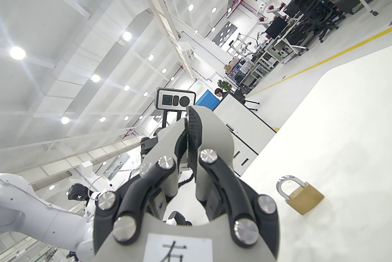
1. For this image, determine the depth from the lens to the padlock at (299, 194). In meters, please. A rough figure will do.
~0.23 m
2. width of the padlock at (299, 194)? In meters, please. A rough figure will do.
~0.04 m
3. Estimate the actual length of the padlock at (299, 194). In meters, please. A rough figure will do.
~0.06 m
